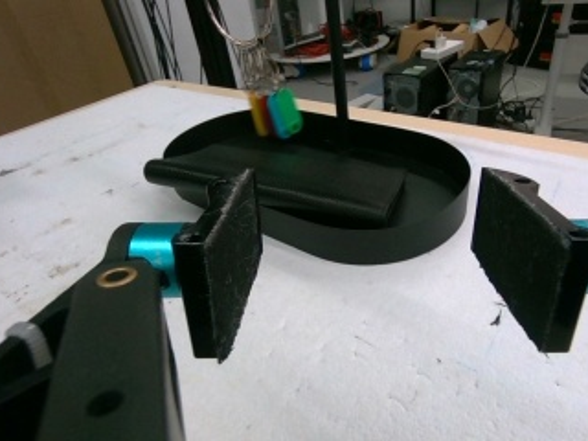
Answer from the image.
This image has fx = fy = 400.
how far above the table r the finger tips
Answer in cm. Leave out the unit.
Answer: 11.1
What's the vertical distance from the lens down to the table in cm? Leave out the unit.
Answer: 18.2
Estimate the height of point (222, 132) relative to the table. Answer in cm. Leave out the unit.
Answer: 1.7
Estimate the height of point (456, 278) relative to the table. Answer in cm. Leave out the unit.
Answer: 0.0
